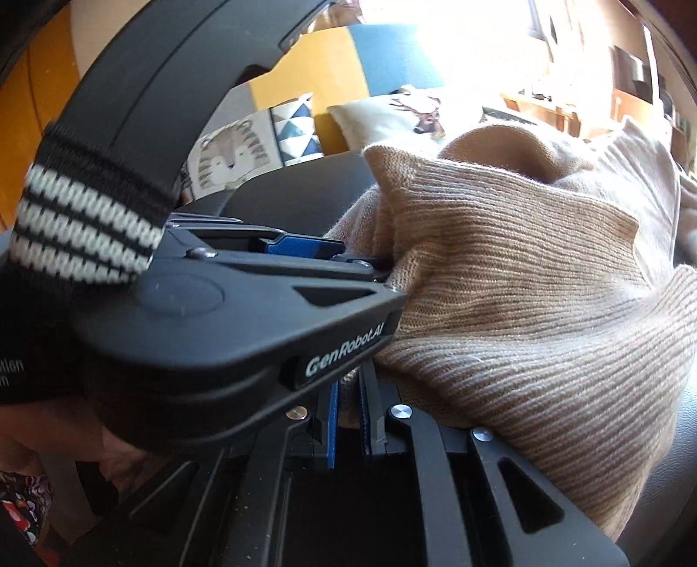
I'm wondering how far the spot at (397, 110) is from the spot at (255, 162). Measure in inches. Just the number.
18.1
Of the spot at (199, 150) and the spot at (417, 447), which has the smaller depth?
spot at (417, 447)
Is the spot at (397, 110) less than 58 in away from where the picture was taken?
Yep.
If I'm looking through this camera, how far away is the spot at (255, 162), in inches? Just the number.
28.5
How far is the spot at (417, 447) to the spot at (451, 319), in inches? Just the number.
2.2
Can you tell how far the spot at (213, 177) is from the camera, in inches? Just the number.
29.0
